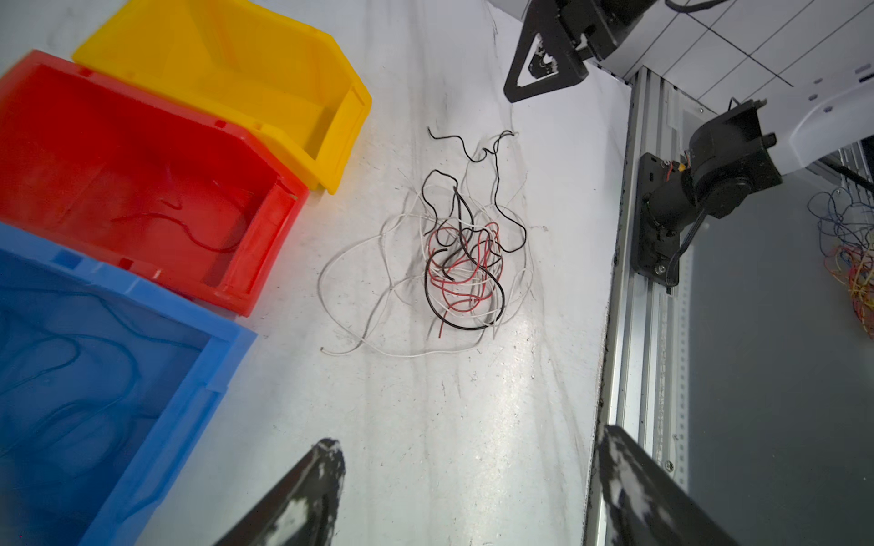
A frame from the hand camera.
The blue bin near (119,361) won't move. To reach it, does the matching red plastic bin near (134,179) go up or down in the image? Answer: down
From the matching red plastic bin near (134,179), in which camera directions and by how much does the yellow bin near (226,58) lie? Left/right, up/down, forward/back please. (Unit: centimeters) Round it. Use signs: + is right and up and forward. Answer: [5, 13, 4]
From the camera's perspective, does the hand sit right or left of the blue bin near (119,361)? Answer: right
